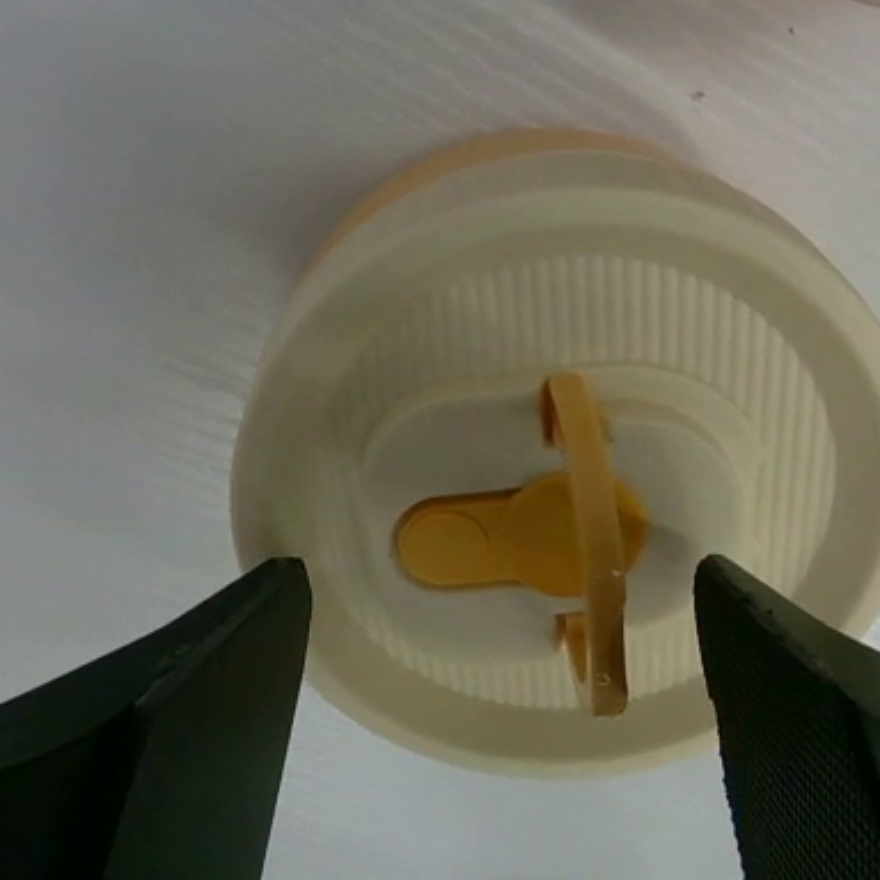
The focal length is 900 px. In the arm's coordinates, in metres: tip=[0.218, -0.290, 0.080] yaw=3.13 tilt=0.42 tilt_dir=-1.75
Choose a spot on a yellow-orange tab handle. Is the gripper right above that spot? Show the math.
Yellow-orange tab handle: at (592, 633)
Where the gripper would land: (494, 579)
Error right in the image ≈ 0.013 m
Error up in the image ≈ 0.001 m
Image right, in the arm's axes = (cos(yaw), sin(yaw)) = (cos(3.13), sin(3.13)) = (-1.000, 0.012)
Image up, in the arm's axes = (-sin(yaw), cos(yaw)) = (-0.012, -1.000)
Move = error right × image right + error up × image up = 0.013 × (-1.000, 0.012) + 0.001 × (-0.012, -1.000) = (-0.013, -0.001) m
New position = tip + move = (0.218, -0.290) + (-0.013, -0.001) = (0.205, -0.291) m
Distance to move = √((-0.013)² + (-0.001)²) = 0.013 m
Lined up (within 0.02 m)? 0.013 < 0.02, so yes
